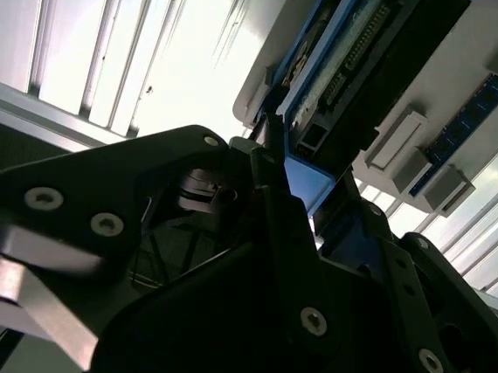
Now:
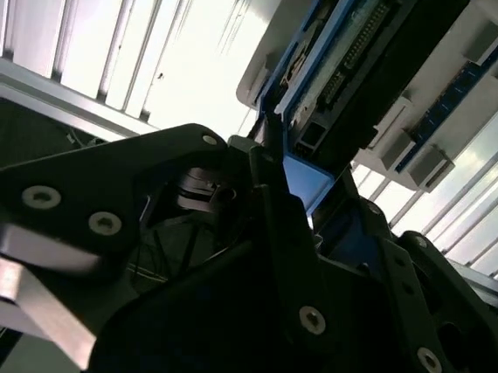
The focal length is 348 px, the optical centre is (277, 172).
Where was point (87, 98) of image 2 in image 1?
[69, 114]
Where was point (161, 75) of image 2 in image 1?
[150, 89]
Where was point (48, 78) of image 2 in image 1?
[25, 93]
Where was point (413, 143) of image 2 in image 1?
[430, 164]
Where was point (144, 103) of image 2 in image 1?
[132, 119]
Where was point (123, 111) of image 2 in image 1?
[109, 128]
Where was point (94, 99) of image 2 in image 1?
[77, 115]
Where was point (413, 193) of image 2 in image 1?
[427, 215]
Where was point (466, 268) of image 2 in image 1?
[481, 293]
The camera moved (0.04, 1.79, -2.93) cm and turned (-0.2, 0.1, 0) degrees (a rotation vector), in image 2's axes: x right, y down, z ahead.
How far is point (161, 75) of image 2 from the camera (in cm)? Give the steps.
Match in image 1: (150, 89)
Lens distortion: small
With the camera's turn undone = (150, 89) rotated by (0.2, -0.1, 0) degrees = (149, 88)
Shift in y = 88 − 75 = 13 px
Pixels from centre = 88 − 172 = -84 px
Depth = (focal length × move down − pixels from centre × move ahead) / shift = (348 × 1.79 − (-84) × (-2.93)) / 13 = (622.92 − 246.12) / 13 = 376.8 / 13 = 29.0 cm
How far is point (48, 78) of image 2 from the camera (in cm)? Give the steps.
Match in image 1: (25, 93)
Lens distortion: small
With the camera's turn undone = (25, 93) rotated by (0.2, -0.1, 0) degrees = (24, 92)
Shift in x = 24 − 48 = -24 px
Pixels from centre = 24 − 277 = -253 px
Depth = (focal length × move right − pixels from centre × move ahead) / shift = (348 × 0.04 − (-253) × (-2.93)) / (-24) = (13.92 − 741.29) / (-24) = -727.37 / (-24) = 30.3 cm
